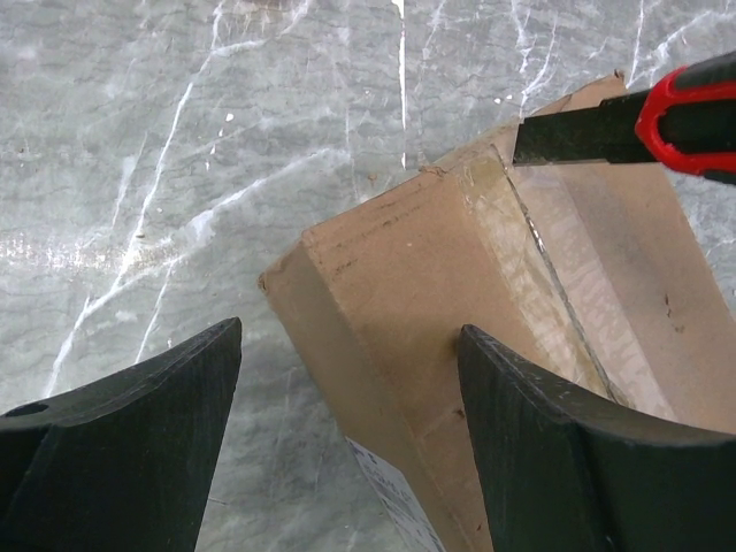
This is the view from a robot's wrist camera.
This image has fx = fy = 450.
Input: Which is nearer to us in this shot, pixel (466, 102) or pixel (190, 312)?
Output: pixel (190, 312)
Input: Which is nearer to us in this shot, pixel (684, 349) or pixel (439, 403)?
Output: pixel (439, 403)
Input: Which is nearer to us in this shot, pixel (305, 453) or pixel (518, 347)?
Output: pixel (518, 347)
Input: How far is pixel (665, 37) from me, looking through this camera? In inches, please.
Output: 14.3 in
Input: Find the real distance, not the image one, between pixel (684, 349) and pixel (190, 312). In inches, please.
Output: 9.0 in
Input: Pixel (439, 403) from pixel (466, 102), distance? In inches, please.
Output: 8.3 in
